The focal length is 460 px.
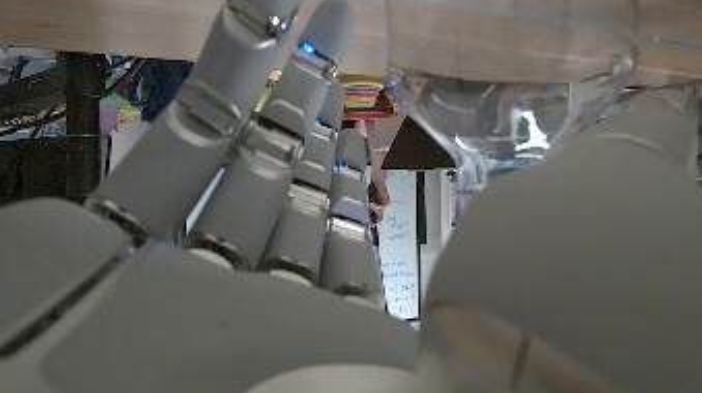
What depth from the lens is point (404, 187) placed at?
8.535 ft

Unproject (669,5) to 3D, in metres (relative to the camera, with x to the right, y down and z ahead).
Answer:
(0.268, -0.149, 0.364)

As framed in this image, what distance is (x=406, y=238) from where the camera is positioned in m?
2.61

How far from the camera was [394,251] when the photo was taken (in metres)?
2.56

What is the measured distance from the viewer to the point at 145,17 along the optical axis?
0.38 metres

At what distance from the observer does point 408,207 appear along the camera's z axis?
2616mm

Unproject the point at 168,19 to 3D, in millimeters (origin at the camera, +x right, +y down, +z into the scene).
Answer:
(-153, -138, 386)

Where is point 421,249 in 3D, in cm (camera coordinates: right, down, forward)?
(41.5, 28.0, 267.4)

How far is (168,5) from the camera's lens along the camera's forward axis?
0.35 meters

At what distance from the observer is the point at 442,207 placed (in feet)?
9.12

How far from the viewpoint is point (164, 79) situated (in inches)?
26.81

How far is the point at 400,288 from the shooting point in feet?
8.48
